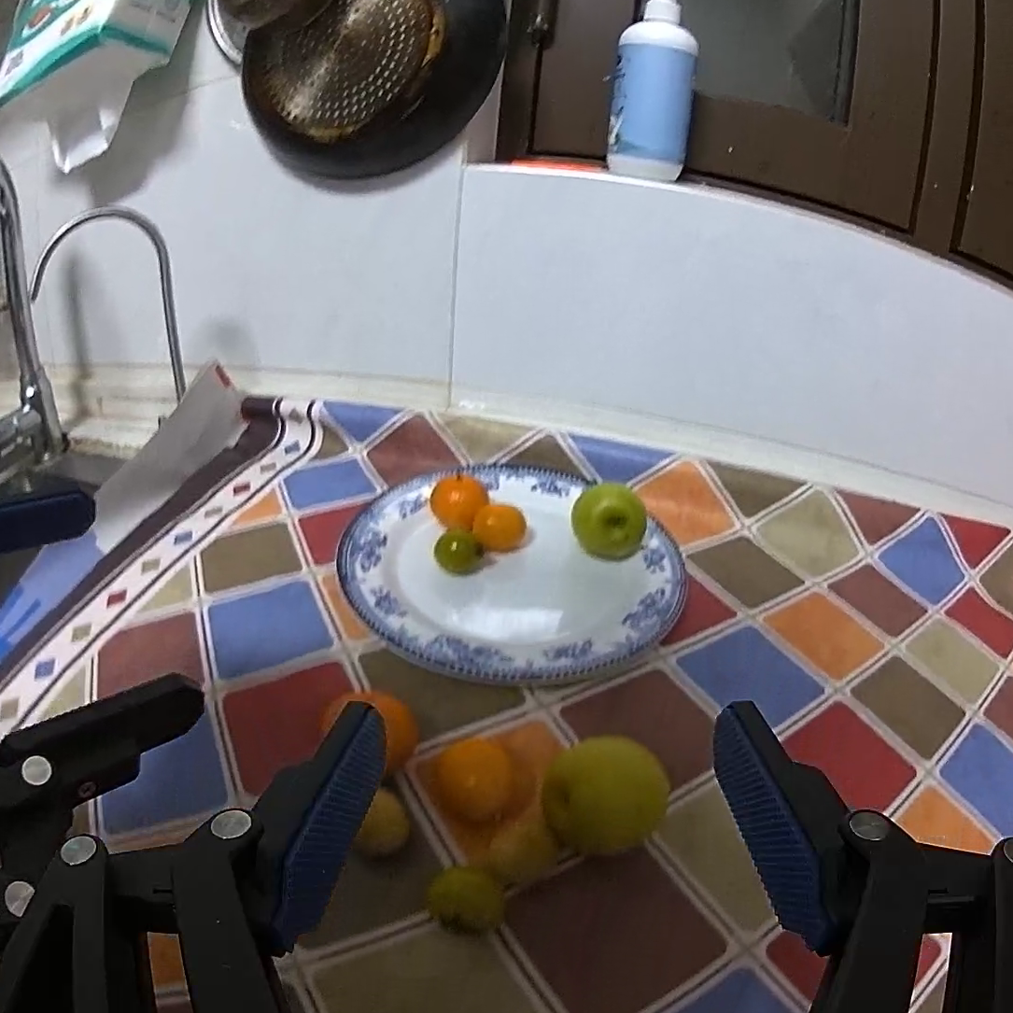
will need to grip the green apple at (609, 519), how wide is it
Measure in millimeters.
50 millimeters
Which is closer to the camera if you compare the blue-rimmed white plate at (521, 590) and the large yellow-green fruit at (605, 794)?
The large yellow-green fruit
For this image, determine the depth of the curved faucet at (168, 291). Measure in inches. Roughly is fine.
14 inches
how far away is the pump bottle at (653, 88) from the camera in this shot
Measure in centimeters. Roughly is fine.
31 centimeters
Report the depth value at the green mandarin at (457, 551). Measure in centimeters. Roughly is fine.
34 centimeters
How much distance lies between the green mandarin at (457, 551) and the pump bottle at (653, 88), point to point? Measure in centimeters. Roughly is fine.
36 centimeters
